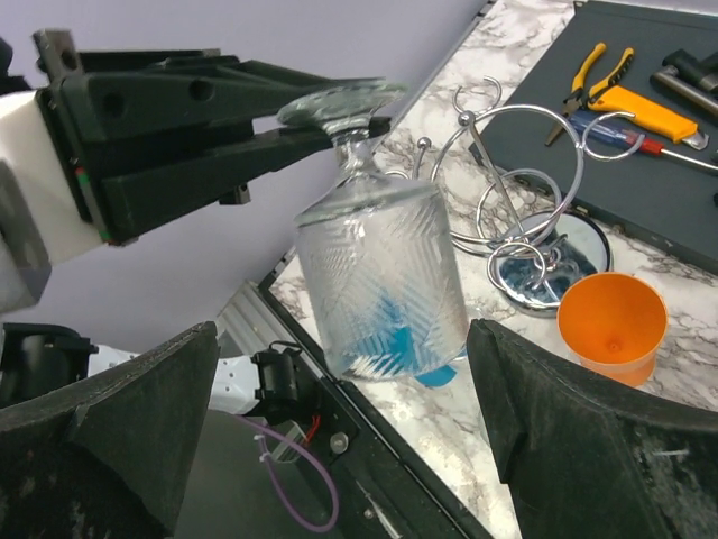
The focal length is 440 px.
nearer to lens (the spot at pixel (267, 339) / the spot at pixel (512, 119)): the spot at pixel (512, 119)
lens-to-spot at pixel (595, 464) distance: 7 cm
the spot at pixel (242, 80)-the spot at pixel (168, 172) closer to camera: the spot at pixel (168, 172)
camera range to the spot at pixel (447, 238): 18 cm
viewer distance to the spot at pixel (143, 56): 19 cm
